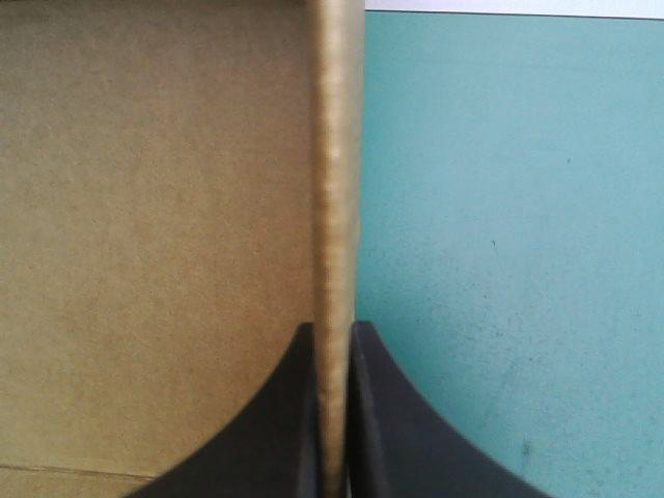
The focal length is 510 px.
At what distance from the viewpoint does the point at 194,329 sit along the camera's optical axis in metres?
0.18

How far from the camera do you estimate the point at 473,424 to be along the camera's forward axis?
360mm

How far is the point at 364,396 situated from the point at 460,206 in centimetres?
34.7

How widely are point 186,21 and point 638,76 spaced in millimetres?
398

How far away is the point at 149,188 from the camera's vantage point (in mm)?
168

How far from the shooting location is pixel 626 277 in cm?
37.1

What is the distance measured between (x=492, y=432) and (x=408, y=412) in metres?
0.31

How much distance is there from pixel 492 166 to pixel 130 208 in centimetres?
32.3

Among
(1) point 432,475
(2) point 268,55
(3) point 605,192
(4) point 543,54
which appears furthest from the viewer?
(4) point 543,54

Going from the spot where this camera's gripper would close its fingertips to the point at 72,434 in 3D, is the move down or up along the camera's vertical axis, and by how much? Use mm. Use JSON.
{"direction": "down", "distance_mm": 45}

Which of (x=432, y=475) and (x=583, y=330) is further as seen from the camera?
(x=583, y=330)

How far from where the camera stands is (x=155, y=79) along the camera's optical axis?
6.36 inches

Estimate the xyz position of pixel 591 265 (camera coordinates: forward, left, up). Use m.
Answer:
(0.379, -0.191, -0.029)

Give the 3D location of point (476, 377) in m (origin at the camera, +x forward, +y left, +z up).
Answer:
(0.370, -0.105, -0.109)

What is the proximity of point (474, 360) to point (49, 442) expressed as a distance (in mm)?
278

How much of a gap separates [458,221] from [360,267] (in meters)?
0.09

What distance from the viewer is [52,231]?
0.17 metres

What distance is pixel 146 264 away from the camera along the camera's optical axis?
0.17m

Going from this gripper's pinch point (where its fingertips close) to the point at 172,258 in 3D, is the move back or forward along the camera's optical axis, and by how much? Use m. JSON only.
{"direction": "forward", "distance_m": 0.050}

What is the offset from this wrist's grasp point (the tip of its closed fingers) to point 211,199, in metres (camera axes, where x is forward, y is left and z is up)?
(0.044, 0.040, 0.040)

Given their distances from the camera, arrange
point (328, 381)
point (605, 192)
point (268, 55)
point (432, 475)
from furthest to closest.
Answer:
point (605, 192)
point (268, 55)
point (328, 381)
point (432, 475)

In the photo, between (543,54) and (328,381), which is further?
(543,54)

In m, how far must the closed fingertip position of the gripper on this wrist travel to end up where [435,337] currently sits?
0.28

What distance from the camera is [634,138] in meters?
0.40

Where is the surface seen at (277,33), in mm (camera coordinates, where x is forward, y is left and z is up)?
(156, 16, 58)

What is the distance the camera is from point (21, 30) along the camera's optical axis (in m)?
0.17

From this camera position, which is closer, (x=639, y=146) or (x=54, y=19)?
(x=54, y=19)
